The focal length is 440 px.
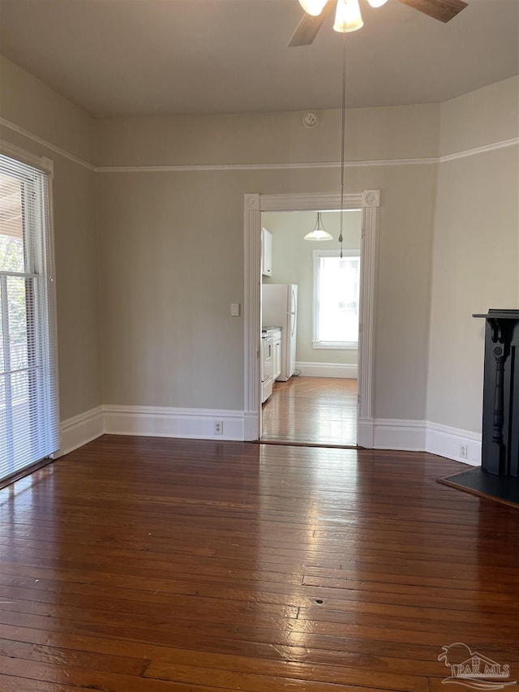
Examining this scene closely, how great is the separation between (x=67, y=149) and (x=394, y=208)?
294 cm

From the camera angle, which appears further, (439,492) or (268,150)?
(268,150)

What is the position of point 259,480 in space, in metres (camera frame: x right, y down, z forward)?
(0.00, 1.04, 3.44)

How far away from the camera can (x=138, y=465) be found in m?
3.75

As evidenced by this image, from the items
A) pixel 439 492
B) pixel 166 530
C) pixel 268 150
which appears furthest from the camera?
pixel 268 150

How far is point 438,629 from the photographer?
6.17 ft

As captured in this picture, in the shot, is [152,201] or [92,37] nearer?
[92,37]

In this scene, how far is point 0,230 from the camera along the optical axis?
10.5 feet

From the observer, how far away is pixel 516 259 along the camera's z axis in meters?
3.48

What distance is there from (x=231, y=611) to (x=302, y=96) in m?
3.76

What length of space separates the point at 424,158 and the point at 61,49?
2975 mm

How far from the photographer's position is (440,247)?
3938mm

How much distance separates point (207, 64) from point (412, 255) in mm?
2287

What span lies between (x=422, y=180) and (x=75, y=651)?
408 centimetres

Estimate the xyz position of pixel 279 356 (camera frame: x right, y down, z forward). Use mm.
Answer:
(327, 174, 7324)

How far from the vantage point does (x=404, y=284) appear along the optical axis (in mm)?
4055

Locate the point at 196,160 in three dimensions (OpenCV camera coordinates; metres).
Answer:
(-0.60, -1.76, 4.21)

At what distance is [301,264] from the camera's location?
801 centimetres

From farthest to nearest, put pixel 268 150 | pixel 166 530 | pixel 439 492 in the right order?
pixel 268 150
pixel 439 492
pixel 166 530

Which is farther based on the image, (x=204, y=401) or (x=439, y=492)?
(x=204, y=401)

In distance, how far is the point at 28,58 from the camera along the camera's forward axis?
3.19 meters

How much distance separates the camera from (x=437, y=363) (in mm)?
4023

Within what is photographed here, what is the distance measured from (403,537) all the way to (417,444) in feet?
5.50
